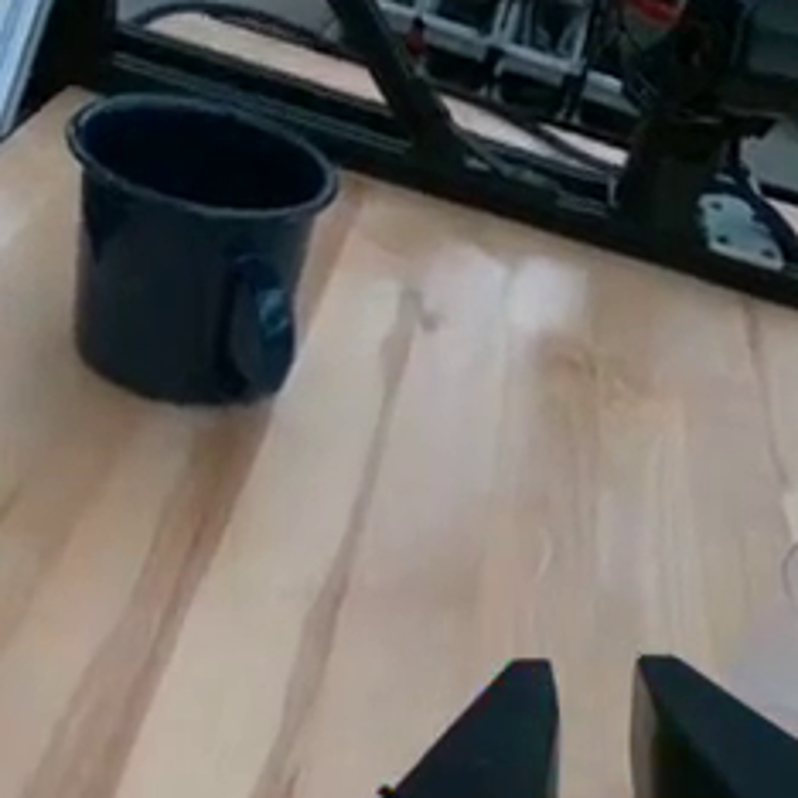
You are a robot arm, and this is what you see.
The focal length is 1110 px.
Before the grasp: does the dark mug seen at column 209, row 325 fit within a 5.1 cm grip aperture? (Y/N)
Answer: N.
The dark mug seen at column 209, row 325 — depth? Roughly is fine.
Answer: Its depth is about 42 cm.
